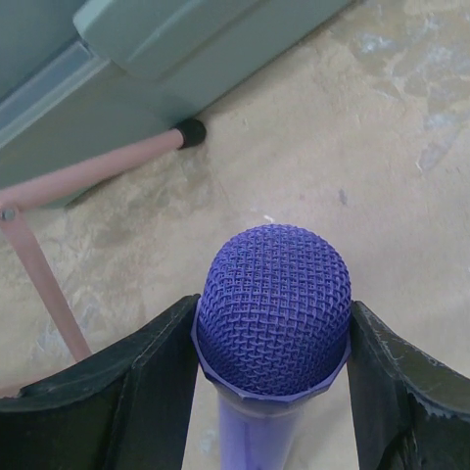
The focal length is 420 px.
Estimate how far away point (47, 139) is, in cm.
24.6
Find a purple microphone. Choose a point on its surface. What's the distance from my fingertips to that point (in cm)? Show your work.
Where the fingertips would meet: pixel (275, 307), depth ≈ 14.8 cm
Purple microphone: pixel (271, 310), depth ≈ 11.3 cm
Forward = object depth − fingertip depth = 11.3 − 14.8 = -3.5 cm
Right of the fingertips ≈ 0.1 cm
Down from the fingertips ≈ -0.5 cm
Straight-line distance = √(forward² + right² + down²) = √((-3.5)² + 0.1² + (-0.5)²) = 3.5 cm
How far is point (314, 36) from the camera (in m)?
0.30
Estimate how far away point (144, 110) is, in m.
0.27
